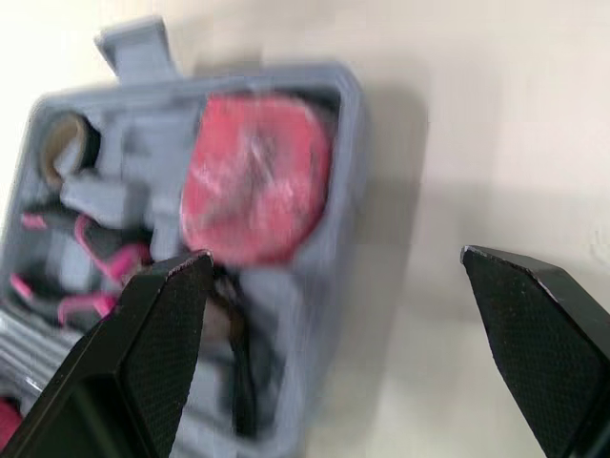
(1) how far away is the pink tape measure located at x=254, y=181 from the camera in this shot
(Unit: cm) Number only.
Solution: 12.3
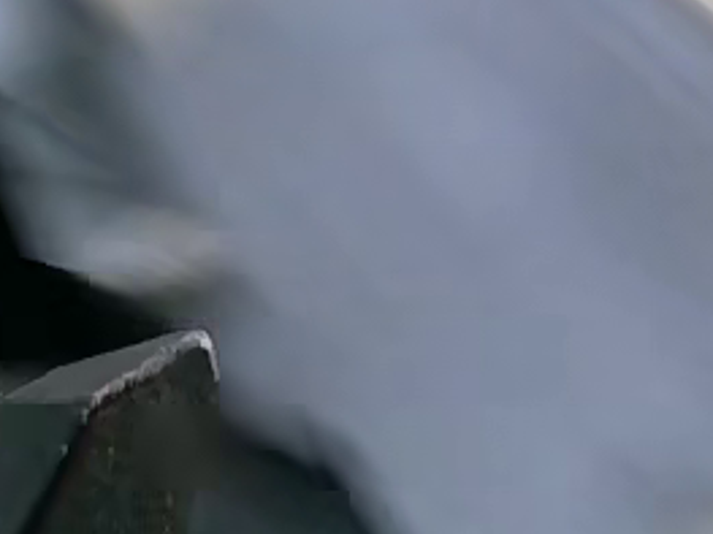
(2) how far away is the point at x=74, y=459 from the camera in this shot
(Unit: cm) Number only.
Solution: 7.2
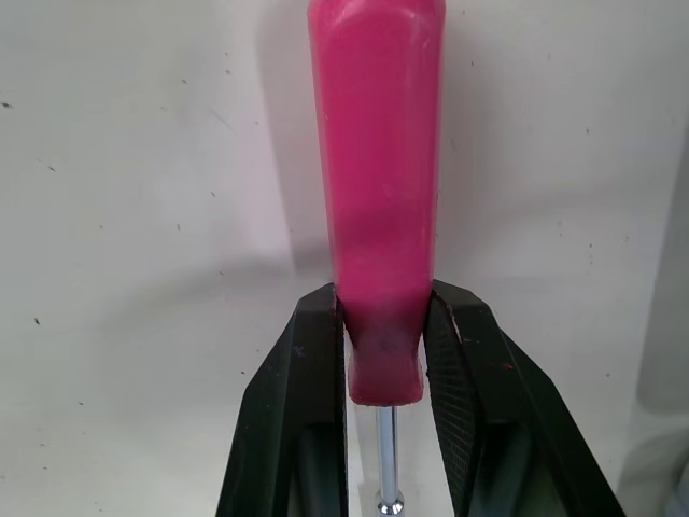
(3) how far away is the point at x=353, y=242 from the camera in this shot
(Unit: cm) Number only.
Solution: 7.9
